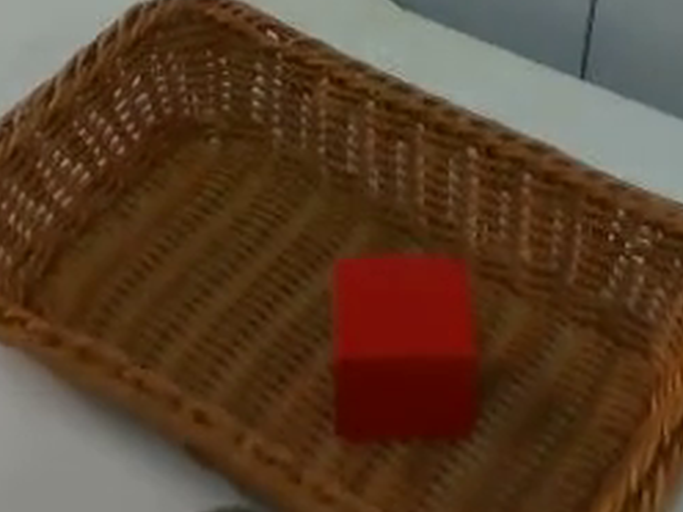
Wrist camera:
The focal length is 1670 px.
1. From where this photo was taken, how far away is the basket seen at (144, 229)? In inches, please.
approx. 27.2 in
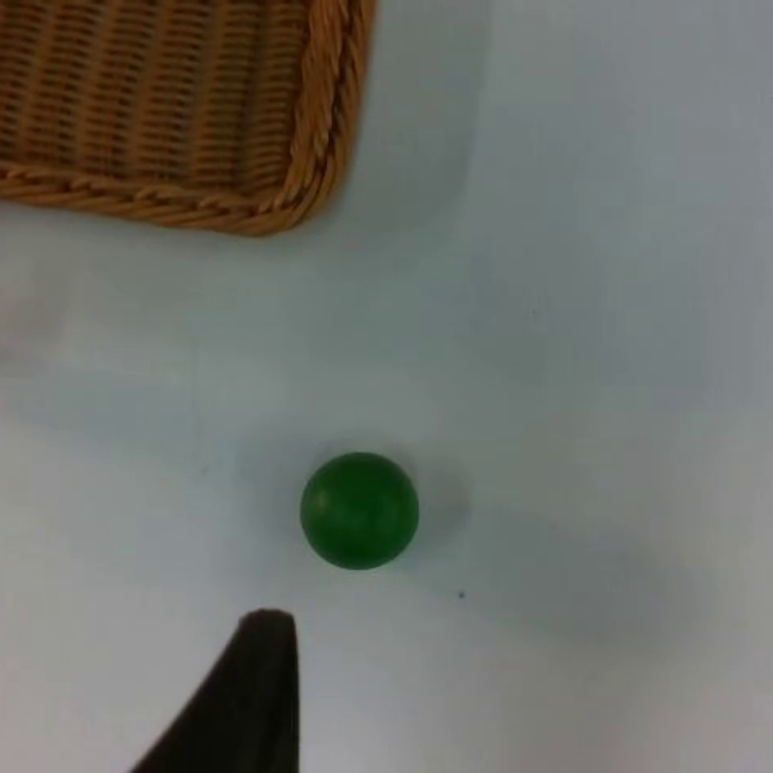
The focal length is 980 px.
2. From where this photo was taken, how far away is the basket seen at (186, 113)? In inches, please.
approx. 16.6 in
